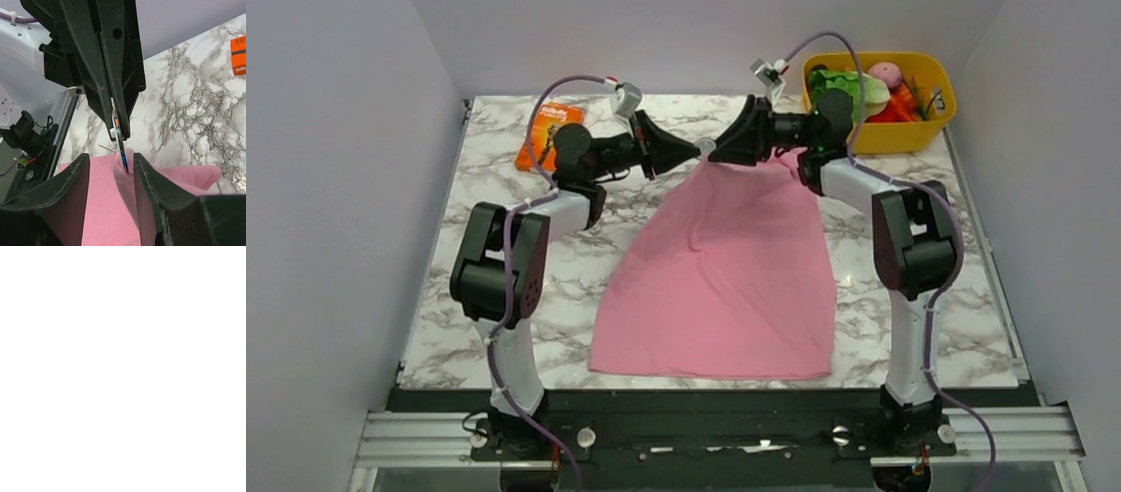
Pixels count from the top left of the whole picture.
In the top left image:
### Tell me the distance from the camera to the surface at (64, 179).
~9.6 cm

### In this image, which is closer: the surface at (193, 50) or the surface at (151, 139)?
the surface at (151, 139)

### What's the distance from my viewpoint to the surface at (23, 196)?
~7.8 cm

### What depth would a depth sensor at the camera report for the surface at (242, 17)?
~57.8 cm

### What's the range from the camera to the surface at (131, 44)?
~20.5 cm

